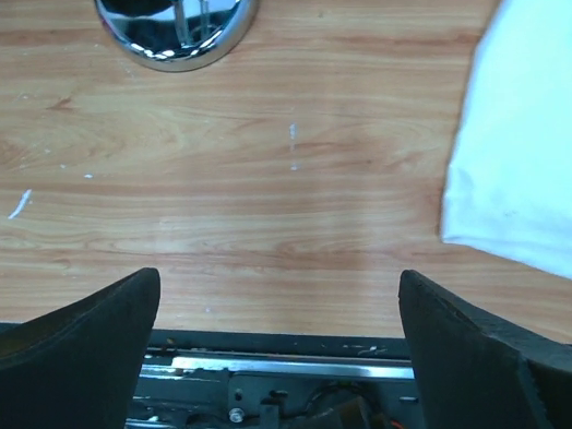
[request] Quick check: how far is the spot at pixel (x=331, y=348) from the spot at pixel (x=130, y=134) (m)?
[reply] 0.26 meters
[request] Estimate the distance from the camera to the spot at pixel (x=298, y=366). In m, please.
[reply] 0.37 meters
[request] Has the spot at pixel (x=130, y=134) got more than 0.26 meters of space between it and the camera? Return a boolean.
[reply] true
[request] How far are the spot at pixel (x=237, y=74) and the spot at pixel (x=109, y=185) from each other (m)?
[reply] 0.15 meters
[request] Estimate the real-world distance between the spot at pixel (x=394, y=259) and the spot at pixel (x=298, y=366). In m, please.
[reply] 0.12 meters
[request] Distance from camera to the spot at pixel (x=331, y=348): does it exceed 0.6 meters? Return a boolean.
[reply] false
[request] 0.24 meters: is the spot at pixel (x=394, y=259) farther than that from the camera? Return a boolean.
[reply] true
